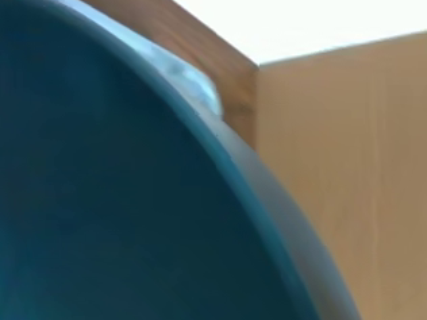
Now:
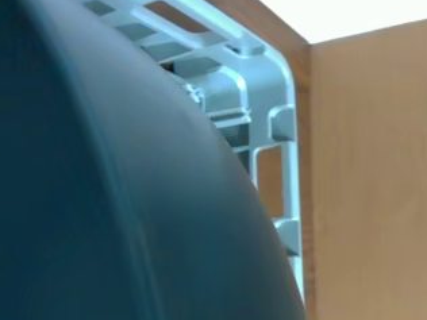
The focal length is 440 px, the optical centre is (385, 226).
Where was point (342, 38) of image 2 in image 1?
[288, 60]
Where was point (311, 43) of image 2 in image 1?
[257, 64]
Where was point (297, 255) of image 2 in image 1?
hidden
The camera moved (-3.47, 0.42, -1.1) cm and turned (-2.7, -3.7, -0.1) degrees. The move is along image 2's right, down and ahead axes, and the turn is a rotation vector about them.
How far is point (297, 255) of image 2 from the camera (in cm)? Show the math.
Same point in image 1: hidden, so can't triangulate
Estimated depth ≈ 38.3 cm
